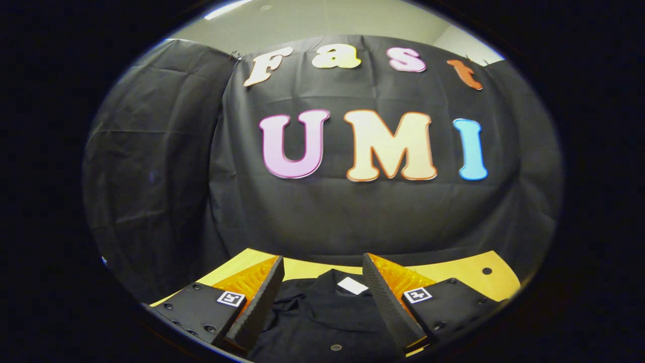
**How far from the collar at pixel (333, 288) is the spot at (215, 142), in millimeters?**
827

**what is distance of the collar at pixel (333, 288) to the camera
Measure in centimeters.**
38.3

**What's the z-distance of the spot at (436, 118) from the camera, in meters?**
0.476

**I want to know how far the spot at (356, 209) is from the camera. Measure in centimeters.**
58.9

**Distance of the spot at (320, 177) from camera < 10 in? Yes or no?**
no

